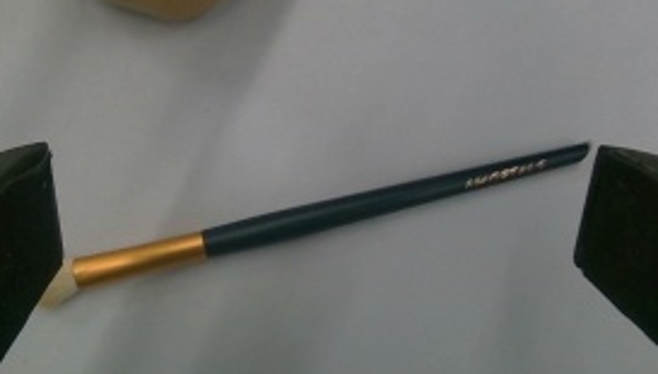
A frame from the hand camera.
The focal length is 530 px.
Pixel (x=312, y=211) is how far from the camera? Give it in centimeters. 14 cm
Work out how far pixel (x=425, y=182) is from the camera's viewpoint. Give it in centimeters. 15 cm
Depth estimate for pixel (x=85, y=56), please. Give it in centimeters. 15 cm
How far away from the viewer does pixel (x=543, y=143) sit? Give it in centimeters. 16 cm
From the camera, how far is pixel (x=191, y=358)? Give it in centimeters. 14 cm
Depth reading at pixel (x=345, y=66)? Give it in centimeters. 16 cm
Tell me the distance between the camera and pixel (x=268, y=261). Give it in centimeters. 14 cm
